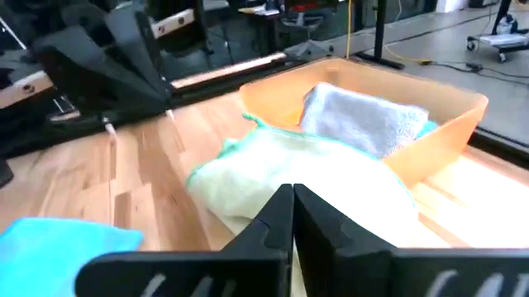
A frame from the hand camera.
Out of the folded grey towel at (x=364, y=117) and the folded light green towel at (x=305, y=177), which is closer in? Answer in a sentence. The folded light green towel sits closer.
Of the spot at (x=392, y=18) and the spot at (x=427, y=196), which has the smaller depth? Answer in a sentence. The spot at (x=427, y=196) sits closer.
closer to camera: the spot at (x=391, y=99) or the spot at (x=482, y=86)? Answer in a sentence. That would be the spot at (x=391, y=99).
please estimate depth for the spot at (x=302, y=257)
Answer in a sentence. Its depth is about 8.8 centimetres.
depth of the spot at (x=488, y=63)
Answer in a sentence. Its depth is about 260.9 centimetres.
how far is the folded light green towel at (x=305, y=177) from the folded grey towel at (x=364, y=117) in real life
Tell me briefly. About 13.6 centimetres.
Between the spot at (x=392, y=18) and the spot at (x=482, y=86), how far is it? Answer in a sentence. That's roughly 237.6 centimetres.
